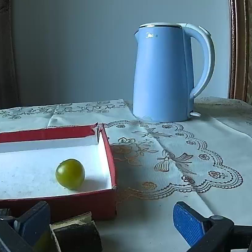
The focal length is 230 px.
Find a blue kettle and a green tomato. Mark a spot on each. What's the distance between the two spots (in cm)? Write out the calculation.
Blue kettle: pixel (164, 74), depth ≈ 47.3 cm
Green tomato: pixel (70, 174), depth ≈ 25.0 cm
Difference across the image ≈ 25.0 cm
Depth difference = 47.3 − 25.0 = 22.3 cm
Distance = √(difference across the image² + depth difference²) = √(25.0² + 22.3²) = 33.5 cm
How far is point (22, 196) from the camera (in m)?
0.247
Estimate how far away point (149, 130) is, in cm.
45.3
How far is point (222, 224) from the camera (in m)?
0.085
